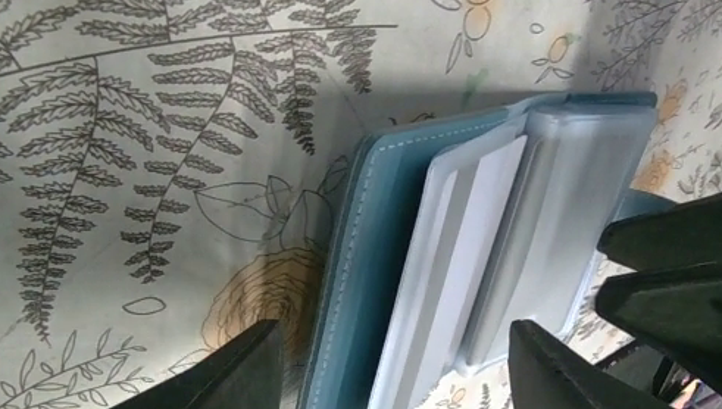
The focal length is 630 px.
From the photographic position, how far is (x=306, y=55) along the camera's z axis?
0.446 ft

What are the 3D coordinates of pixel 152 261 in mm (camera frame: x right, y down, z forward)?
(-44, 12, 135)

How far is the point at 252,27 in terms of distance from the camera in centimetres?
12.6

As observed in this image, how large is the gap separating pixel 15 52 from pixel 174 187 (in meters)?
0.038

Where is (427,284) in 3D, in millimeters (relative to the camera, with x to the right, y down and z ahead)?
(17, 21, 160)

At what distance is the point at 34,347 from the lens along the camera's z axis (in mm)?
128

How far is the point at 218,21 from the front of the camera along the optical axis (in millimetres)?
121

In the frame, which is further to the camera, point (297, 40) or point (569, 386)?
point (297, 40)

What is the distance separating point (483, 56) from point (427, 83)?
0.78 inches

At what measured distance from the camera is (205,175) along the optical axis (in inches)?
5.28

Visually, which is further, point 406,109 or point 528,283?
point 528,283

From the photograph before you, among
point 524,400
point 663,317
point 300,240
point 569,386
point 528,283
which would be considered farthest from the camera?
point 528,283

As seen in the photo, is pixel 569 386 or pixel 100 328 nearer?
pixel 569 386

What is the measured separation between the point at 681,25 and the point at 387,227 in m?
0.157

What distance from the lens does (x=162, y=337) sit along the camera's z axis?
146 mm

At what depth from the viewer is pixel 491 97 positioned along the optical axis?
17.9 cm

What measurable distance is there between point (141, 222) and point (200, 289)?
0.078ft

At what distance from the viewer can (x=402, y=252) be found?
0.496 ft

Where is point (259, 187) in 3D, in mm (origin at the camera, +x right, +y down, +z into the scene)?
(-22, -4, 144)

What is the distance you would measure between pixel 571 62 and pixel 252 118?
110mm

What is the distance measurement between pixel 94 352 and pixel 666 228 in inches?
7.41

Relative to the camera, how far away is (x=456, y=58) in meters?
0.164

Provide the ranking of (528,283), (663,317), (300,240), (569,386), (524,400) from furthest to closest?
(528,283)
(663,317)
(300,240)
(524,400)
(569,386)
